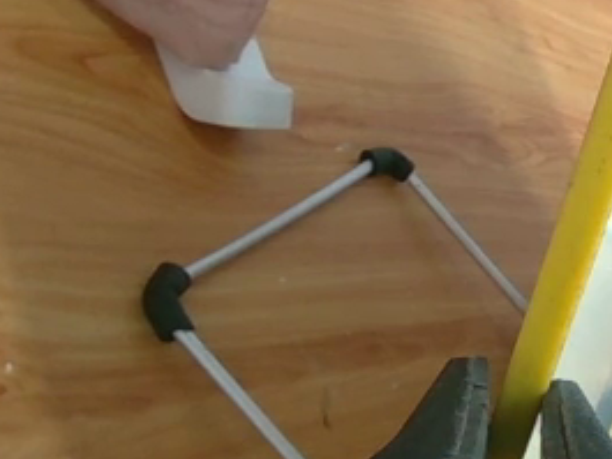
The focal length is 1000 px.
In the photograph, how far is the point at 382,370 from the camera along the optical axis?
362mm

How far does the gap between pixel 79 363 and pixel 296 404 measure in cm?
7.4

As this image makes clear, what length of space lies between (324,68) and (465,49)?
0.400 feet

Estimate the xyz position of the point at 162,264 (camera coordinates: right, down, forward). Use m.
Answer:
(-0.041, 0.011, 0.321)

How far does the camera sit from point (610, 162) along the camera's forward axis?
0.119 meters

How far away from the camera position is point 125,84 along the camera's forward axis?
349 mm

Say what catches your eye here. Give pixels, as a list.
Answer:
- wire stand (236, 247)

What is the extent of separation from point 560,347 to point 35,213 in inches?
8.04

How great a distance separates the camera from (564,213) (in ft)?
0.411

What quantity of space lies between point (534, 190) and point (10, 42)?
0.879 feet

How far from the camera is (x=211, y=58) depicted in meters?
0.348

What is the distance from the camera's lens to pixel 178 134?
1.160 ft

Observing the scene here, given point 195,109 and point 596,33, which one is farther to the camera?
point 596,33

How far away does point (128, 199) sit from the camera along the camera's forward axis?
0.326 metres

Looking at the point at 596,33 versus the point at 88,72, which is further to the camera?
the point at 596,33

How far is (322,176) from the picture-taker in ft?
1.287

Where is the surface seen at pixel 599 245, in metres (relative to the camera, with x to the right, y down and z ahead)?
(0.038, 0.002, 0.125)

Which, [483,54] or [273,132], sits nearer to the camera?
[273,132]
